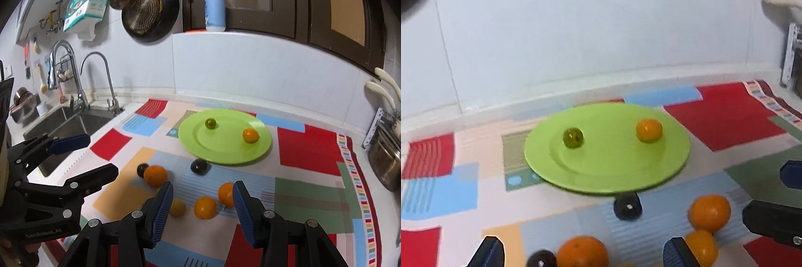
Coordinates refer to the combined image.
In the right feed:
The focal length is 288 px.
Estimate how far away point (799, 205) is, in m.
0.270
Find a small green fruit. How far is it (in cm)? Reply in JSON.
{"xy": [572, 137], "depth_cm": 38.0}
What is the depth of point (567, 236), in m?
0.275
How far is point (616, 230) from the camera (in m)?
0.276
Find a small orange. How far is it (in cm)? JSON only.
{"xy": [649, 129], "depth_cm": 37.7}
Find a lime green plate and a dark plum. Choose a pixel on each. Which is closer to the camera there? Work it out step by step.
Lime green plate: pixel (610, 172), depth: about 34.5 cm
Dark plum: pixel (627, 208), depth: about 27.2 cm
Comparison: 27.2 < 34.5
Closer to the camera: dark plum
